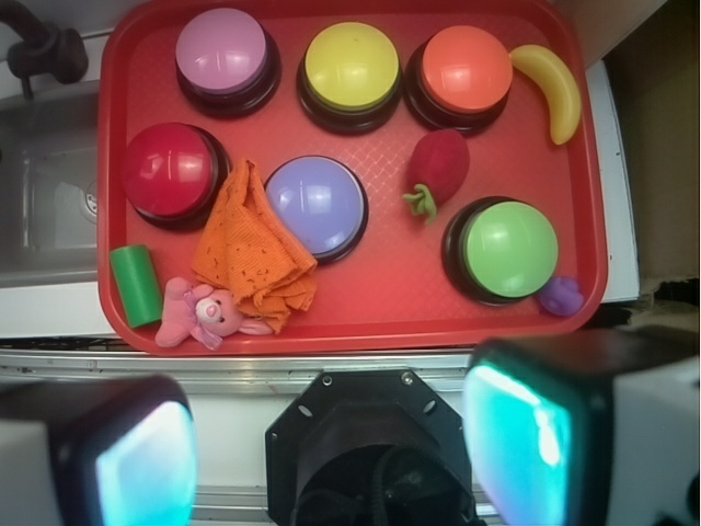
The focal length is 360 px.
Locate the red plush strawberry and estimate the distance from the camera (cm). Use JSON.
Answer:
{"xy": [438, 160], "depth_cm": 25.7}

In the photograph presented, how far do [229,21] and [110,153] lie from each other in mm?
145

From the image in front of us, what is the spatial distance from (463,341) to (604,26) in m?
0.27

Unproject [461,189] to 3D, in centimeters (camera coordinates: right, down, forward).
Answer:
(10.7, -6.6, 29.8)

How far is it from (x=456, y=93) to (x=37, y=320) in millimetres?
398

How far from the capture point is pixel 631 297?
0.31m

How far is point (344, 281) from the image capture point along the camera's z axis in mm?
296

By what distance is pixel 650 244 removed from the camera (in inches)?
11.58

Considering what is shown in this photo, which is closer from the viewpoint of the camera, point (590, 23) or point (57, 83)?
point (590, 23)

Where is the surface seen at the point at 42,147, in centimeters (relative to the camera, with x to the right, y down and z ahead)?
(-26.6, -11.0, 30.8)

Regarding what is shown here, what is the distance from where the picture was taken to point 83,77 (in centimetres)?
30.7

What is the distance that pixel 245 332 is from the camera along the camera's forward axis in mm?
284

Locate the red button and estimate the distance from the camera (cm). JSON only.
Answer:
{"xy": [169, 170], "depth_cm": 26.6}

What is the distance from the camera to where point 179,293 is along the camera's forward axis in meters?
0.28

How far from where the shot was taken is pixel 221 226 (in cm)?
27.2

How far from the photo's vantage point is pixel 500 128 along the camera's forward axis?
0.982 feet

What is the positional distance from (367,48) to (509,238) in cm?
17.7
